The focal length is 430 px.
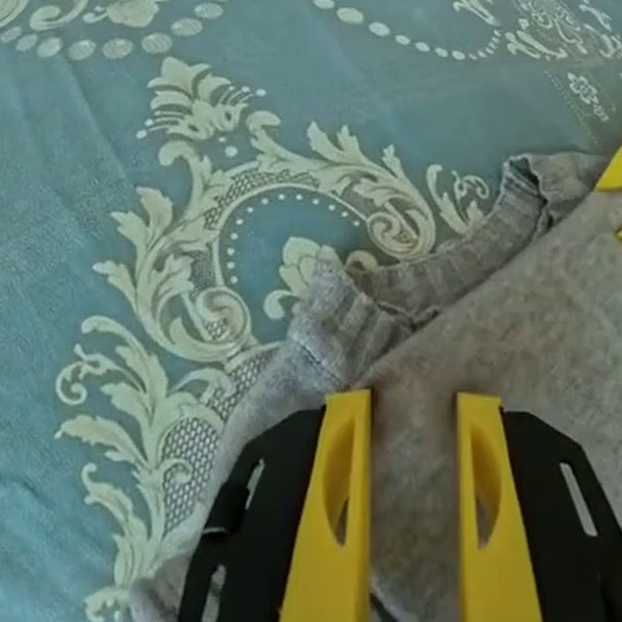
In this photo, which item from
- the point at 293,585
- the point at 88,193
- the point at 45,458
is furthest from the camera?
the point at 88,193

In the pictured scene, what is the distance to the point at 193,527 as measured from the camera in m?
0.13

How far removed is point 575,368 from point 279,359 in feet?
0.41

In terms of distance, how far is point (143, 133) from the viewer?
0.17 metres

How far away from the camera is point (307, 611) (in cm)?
6.1

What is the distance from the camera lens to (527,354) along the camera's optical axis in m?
0.16

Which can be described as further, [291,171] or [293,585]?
[291,171]

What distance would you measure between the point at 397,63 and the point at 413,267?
12.1 centimetres

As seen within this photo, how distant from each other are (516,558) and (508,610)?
0.01m

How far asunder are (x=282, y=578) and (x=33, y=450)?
0.367 ft

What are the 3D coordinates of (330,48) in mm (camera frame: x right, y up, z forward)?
(4, 136, 206)

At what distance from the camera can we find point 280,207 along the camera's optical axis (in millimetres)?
174

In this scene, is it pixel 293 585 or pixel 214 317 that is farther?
pixel 214 317

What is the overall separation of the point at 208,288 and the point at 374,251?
0.219 ft

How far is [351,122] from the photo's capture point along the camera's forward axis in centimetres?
19.4

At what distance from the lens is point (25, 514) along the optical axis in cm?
12.3

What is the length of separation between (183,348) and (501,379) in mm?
119

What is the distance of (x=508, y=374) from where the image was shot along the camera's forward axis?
155mm

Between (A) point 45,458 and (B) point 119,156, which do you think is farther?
(B) point 119,156

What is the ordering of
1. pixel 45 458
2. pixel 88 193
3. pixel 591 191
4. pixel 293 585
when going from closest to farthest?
1. pixel 293 585
2. pixel 45 458
3. pixel 88 193
4. pixel 591 191

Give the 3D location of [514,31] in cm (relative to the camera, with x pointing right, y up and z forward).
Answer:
(12.6, 20.3, 25.1)

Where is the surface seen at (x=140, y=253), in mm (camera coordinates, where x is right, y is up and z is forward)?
(-63, 23, 159)

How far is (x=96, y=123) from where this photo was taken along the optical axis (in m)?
0.17
